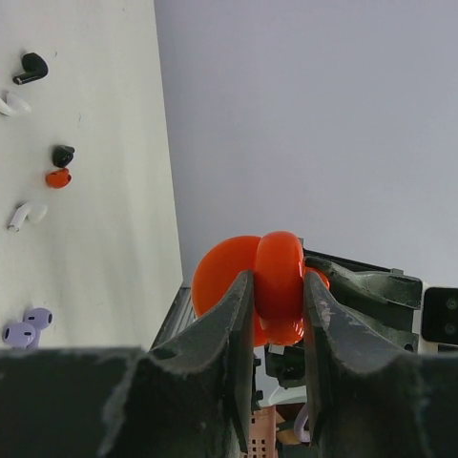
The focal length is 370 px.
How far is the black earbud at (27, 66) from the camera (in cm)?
26.0
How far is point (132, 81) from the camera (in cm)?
51.1
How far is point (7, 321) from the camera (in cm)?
23.2
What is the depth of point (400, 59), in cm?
76.2
